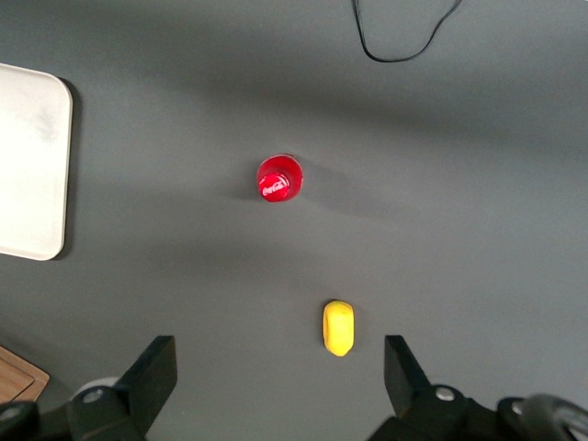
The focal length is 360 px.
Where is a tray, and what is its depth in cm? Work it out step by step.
Location: (32, 175)
Edge pixels: (36, 71), (36, 259)
Size in pixels = 259 - 71 = 188 px
Physical size ~ 27.0 cm
Depth = focal length * physical size / size in pixels = 360 * 27.0 / 188 = 51.7 cm
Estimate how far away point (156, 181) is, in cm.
50.6
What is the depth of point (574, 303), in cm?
53.7
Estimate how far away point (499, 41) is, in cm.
46.2
